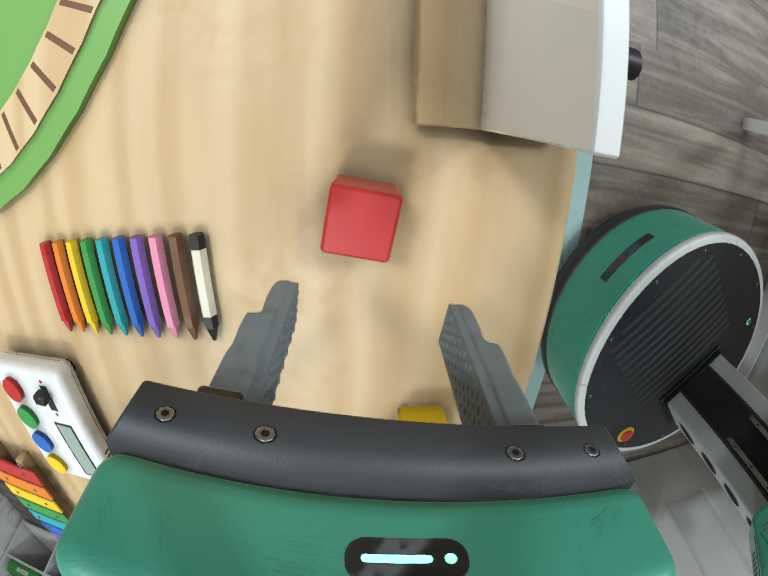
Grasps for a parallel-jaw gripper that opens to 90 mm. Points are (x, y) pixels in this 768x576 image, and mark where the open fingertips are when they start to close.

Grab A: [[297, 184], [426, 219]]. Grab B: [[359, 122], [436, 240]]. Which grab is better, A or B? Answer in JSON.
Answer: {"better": "A", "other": "slips"}

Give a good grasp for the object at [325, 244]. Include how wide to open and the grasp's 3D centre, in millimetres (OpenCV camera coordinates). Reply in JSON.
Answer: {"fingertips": [[311, 203], [410, 220]], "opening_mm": 63, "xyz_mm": [-14, -47, 236]}

